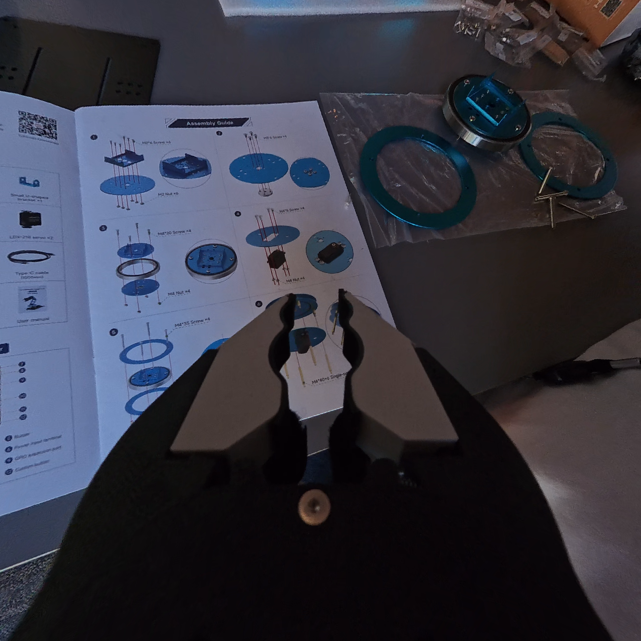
Estimate the depth separation of the heavier-looking bearing disc @ (487, 114) relative to the open assembly booklet @ (215, 215). (Unit: inches)
1.9

the depth at pixel (123, 414), in inches?
6.6

Pixel (386, 337) further away than pixel (89, 210)?
nope

In this picture, how far from the camera is pixel (574, 291), in inches?
9.9

Range to pixel (566, 269), in inches?
10.1

which is deeper pixel (142, 174) or pixel (407, 171)
pixel (407, 171)

Can you measure the heavier-looking bearing disc @ (487, 114) to the open assembly booklet @ (215, 215), in inches?
11.1

Please estimate how far pixel (407, 171) lies from pixel (89, 210). (Unit: inches)
10.6

